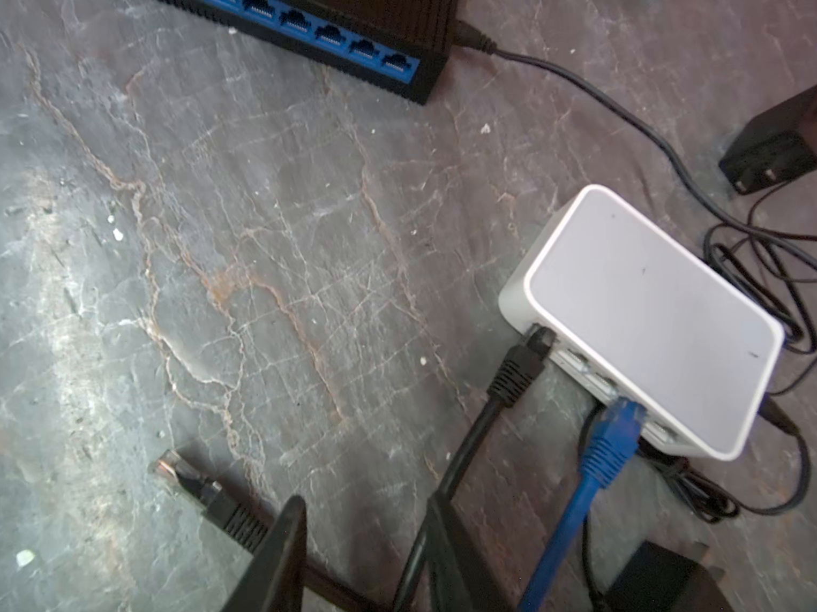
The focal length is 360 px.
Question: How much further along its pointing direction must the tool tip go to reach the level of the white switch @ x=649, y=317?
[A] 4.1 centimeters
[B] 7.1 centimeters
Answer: B

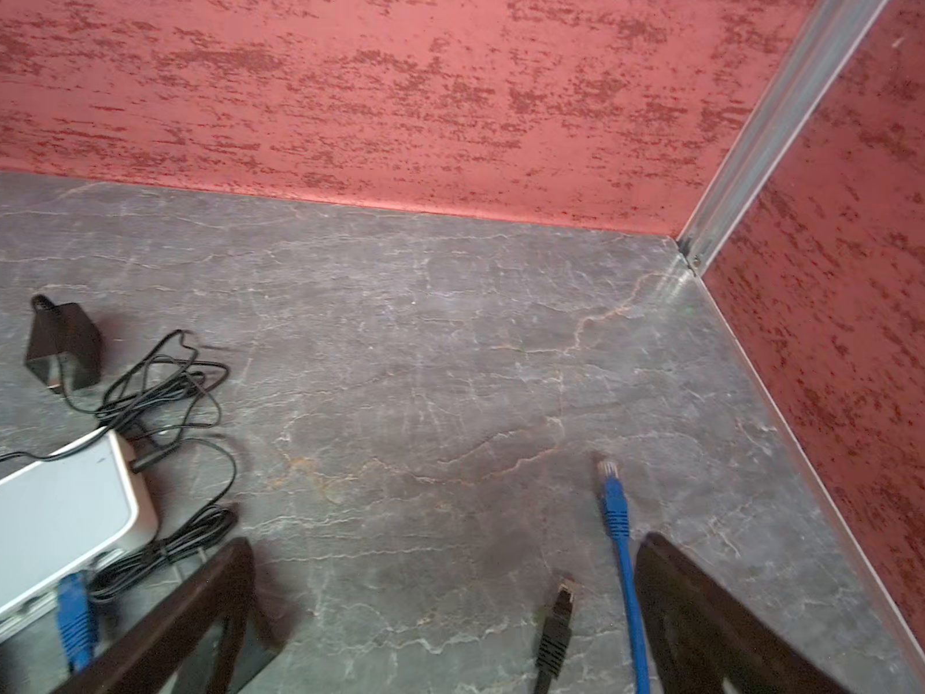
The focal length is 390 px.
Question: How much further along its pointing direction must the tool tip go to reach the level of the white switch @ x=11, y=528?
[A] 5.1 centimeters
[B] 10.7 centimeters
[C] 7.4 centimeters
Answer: C

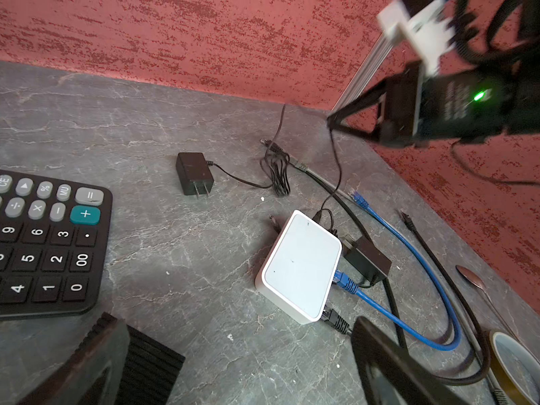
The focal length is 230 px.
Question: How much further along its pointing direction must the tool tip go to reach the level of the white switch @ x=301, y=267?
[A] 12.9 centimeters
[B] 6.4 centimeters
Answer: A

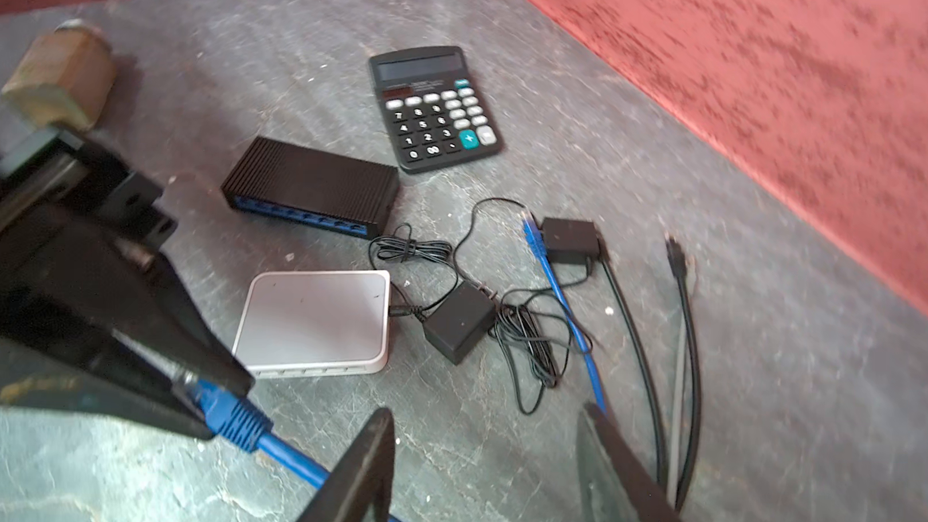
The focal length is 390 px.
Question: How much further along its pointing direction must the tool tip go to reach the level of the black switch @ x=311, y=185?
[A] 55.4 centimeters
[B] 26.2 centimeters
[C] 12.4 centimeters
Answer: B

